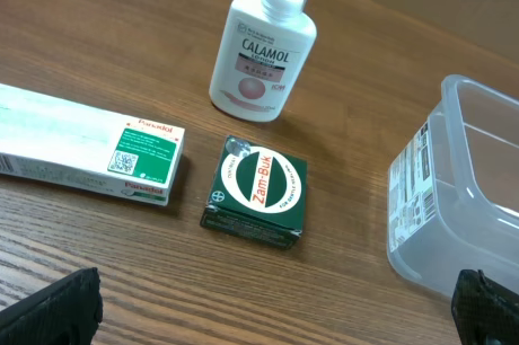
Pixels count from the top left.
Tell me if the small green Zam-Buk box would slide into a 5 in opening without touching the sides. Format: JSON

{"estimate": true}

